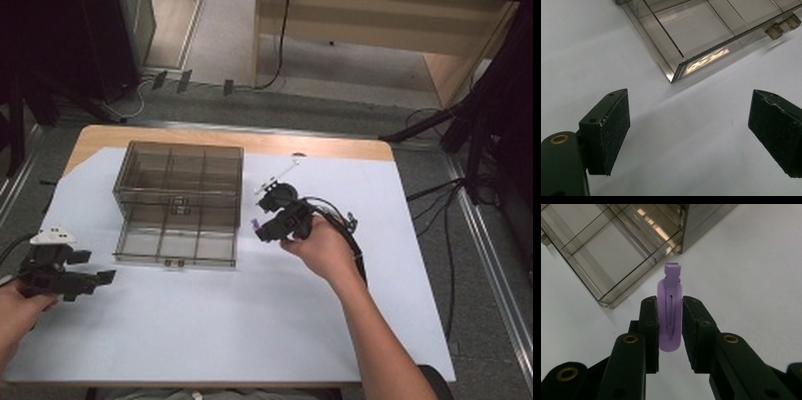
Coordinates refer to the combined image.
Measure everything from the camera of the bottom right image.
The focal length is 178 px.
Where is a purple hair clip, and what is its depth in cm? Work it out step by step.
Position in the image: (669, 314)
Edges: (670, 263), (670, 351)
Span in pixels = 351 - 263 = 88 px
True span ≈ 5.1 cm
Distance = focal length × true span / span in pixels = 178 × 5.1 / 88 = 10.3 cm
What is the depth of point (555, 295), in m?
0.191
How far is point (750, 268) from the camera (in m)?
0.176
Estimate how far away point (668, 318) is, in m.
0.098
